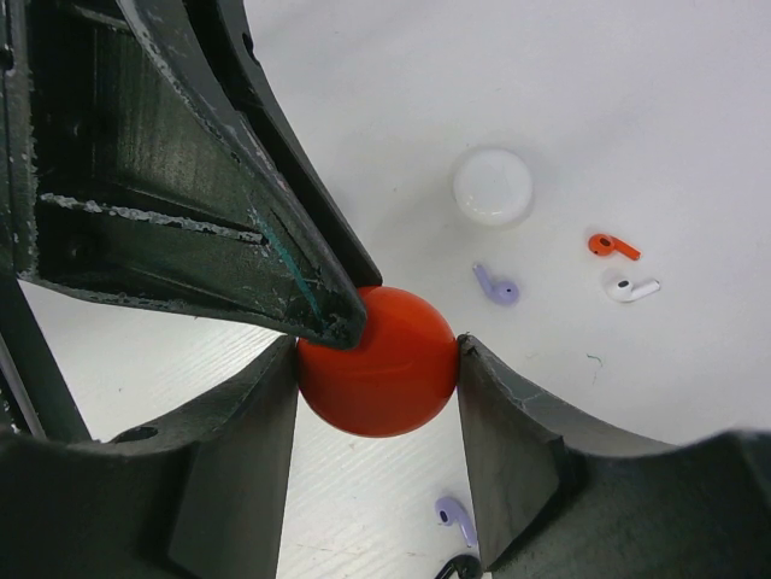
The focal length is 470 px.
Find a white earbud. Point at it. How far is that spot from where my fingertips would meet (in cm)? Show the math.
Where the fingertips would meet: pixel (379, 344), depth ≈ 14.9 cm
White earbud: pixel (619, 290), depth ≈ 28.0 cm
Ahead = object depth - fingertip depth = 28.0 - 14.9 = 13.1 cm
Right of the fingertips ≈ 14.2 cm
Down from the fingertips ≈ -1.7 cm
Total distance = sqrt(ahead^2 + right^2 + down^2) = sqrt(13.1^2 + 14.2^2 + (-1.7)^2) = 19.4 cm
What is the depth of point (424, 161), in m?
0.32
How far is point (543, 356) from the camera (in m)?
0.29
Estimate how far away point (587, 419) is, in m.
0.08
